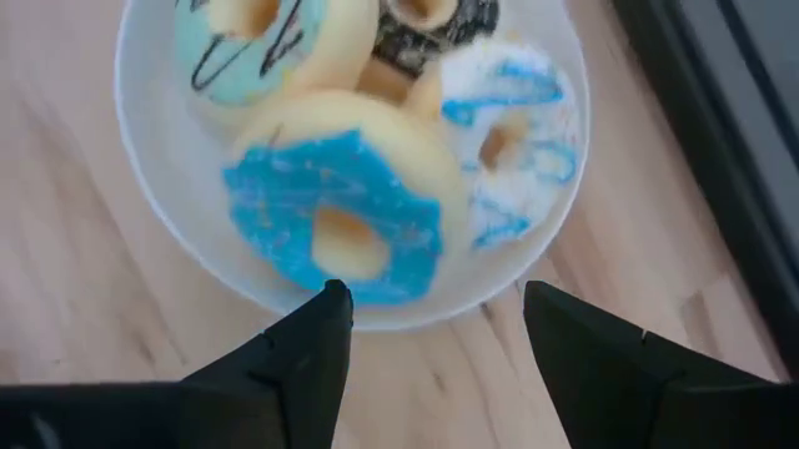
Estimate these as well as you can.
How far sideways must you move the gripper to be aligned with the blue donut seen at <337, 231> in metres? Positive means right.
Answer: -0.030
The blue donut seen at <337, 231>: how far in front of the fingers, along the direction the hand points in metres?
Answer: 0.024
